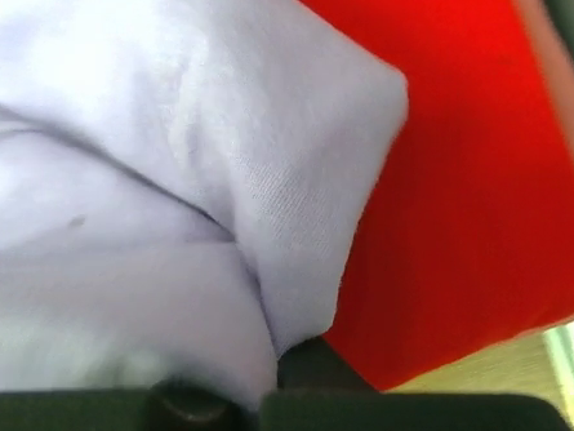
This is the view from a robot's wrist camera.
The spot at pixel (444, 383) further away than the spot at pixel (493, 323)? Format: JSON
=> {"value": true}
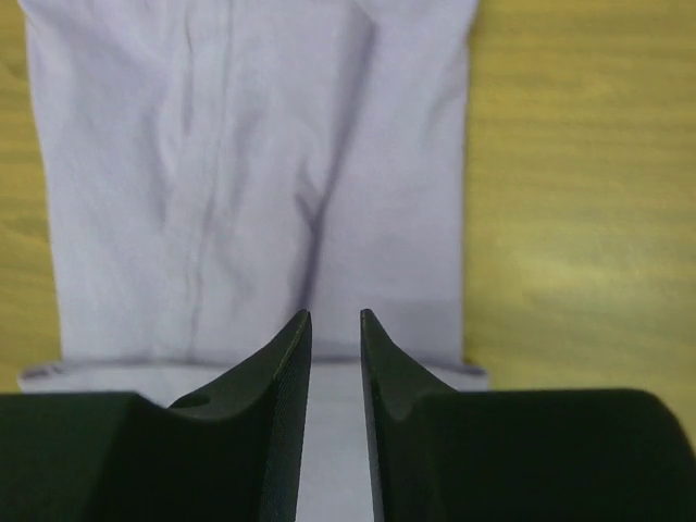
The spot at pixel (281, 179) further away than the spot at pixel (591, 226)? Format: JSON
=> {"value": true}
